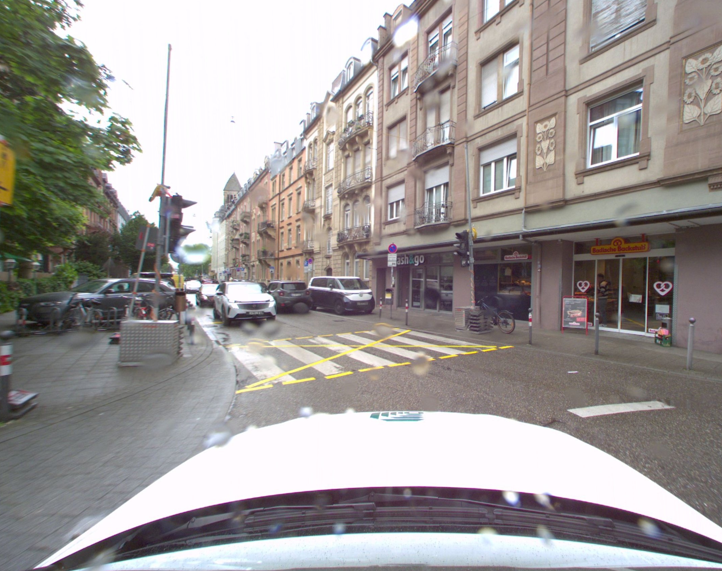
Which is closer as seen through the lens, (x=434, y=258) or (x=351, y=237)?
(x=434, y=258)

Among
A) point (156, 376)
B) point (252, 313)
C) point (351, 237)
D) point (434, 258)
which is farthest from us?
point (351, 237)

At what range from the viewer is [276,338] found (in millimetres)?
9679

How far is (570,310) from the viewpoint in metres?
9.51

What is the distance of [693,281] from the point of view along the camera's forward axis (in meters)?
7.16

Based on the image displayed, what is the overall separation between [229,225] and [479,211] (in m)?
57.1

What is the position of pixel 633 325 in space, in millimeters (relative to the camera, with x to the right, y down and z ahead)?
(9668, 1392, 10747)

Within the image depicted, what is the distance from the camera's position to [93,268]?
1392 inches

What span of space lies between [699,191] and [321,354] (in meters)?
9.78

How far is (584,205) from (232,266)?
193 ft

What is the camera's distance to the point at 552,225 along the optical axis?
1039 centimetres

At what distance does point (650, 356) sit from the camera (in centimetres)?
648

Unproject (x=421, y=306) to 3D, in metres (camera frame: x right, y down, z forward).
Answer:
(3.17, 1.08, 16.69)

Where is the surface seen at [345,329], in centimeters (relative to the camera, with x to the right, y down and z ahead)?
(-51, 148, 1143)

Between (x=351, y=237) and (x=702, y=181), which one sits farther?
(x=351, y=237)

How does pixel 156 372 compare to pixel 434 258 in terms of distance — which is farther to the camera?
pixel 434 258

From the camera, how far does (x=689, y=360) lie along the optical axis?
20.3ft

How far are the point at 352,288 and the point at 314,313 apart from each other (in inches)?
96.5

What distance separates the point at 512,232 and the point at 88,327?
44.8 feet

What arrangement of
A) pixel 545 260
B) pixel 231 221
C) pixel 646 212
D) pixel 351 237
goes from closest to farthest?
pixel 646 212 < pixel 545 260 < pixel 351 237 < pixel 231 221

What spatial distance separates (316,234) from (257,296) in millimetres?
16454

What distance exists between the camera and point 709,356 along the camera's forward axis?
643 centimetres

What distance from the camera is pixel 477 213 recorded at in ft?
43.7
